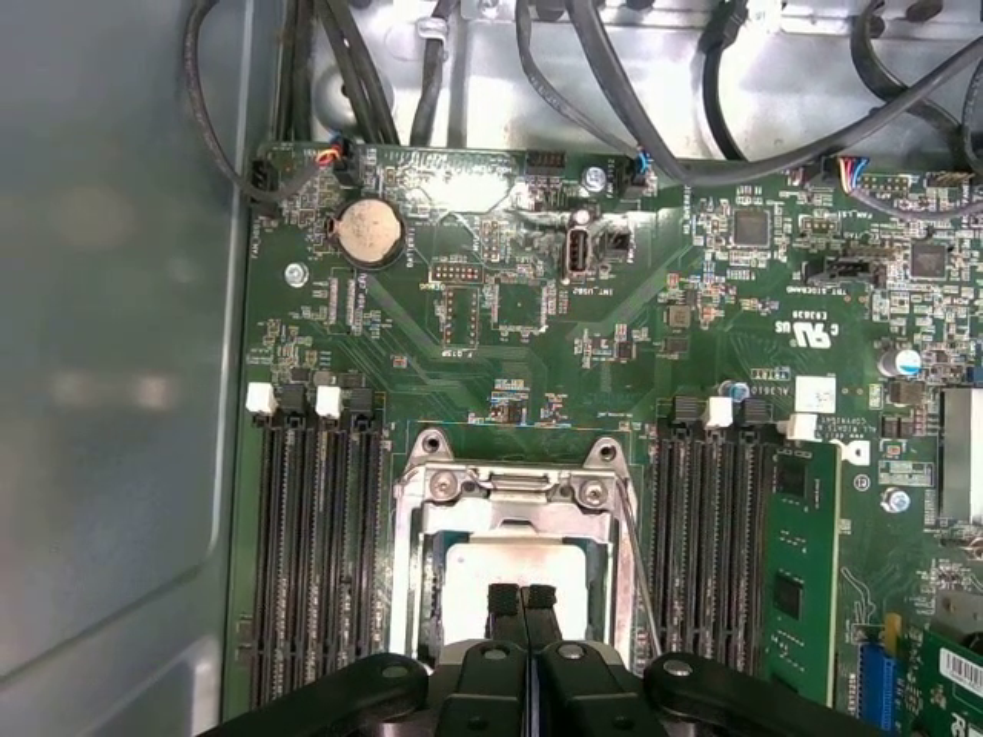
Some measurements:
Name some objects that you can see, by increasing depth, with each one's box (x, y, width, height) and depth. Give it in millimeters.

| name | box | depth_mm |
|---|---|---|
| black cable | [567, 0, 416, 187] | 144 |
| black cable | [183, 0, 135, 203] | 157 |
| black cable | [849, 0, 117, 169] | 184 |
| black memory slot | [746, 444, 24, 229] | 187 |
| black memory slot | [694, 438, 29, 219] | 189 |
| black memory slot | [711, 442, 26, 220] | 189 |
| black memory slot | [679, 439, 26, 214] | 189 |
| black memory slot | [292, 418, 27, 270] | 190 |
| black memory slot | [321, 427, 28, 247] | 190 |
| black memory slot | [250, 424, 33, 285] | 190 |
| black memory slot | [353, 428, 28, 231] | 192 |
| green motherboard | [224, 144, 759, 590] | 194 |
| black cable | [699, 0, 49, 161] | 201 |
| black cable | [326, 0, 73, 146] | 206 |
| black cable | [315, 0, 66, 143] | 207 |
| black cable | [410, 0, 49, 146] | 210 |
| black cable | [273, 0, 28, 140] | 211 |
| black cable | [292, 0, 21, 141] | 213 |

